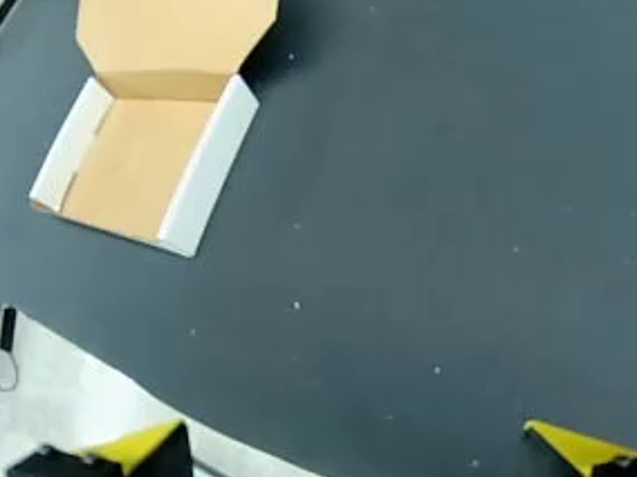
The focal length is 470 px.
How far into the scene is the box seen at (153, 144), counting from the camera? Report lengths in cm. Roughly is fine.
about 41 centimetres
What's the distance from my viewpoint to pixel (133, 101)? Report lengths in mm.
about 447 millimetres
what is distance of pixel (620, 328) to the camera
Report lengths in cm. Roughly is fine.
about 24 centimetres
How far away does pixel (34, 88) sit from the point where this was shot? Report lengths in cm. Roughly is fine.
about 56 centimetres
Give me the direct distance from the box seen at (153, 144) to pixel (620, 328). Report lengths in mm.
about 404 millimetres
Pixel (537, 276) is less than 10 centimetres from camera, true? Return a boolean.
false
